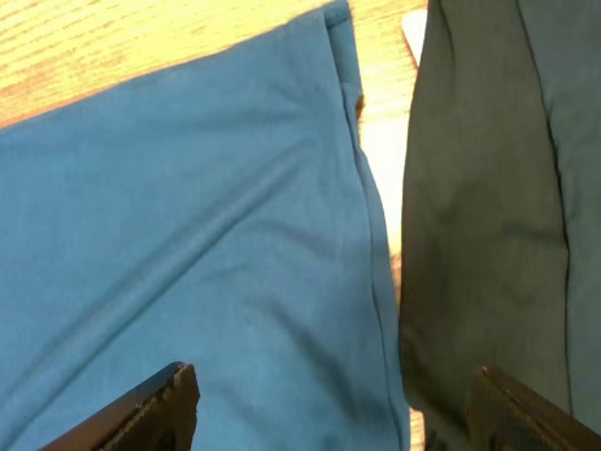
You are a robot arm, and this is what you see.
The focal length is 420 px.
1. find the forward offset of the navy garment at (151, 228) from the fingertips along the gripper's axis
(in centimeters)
19.0
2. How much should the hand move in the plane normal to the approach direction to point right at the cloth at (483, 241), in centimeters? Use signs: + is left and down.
-9.0, 3.8
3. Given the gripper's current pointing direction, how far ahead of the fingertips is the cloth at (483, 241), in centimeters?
15.6
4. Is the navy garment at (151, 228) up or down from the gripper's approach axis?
down
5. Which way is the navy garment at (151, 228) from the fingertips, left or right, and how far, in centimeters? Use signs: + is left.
12.4
